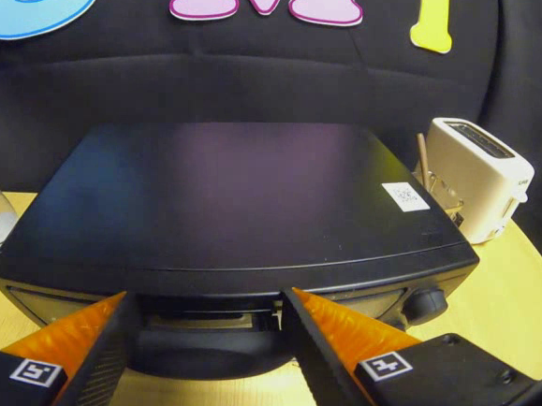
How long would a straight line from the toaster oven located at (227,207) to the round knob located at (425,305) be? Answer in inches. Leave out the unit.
6.6
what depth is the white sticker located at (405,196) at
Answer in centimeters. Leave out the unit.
23.8
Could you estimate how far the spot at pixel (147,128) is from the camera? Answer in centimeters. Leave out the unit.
30.1
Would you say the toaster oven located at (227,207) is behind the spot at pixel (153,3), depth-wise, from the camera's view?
No.
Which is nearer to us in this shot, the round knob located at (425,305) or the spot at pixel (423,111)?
round knob located at (425,305)
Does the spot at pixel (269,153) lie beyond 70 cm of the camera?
No.
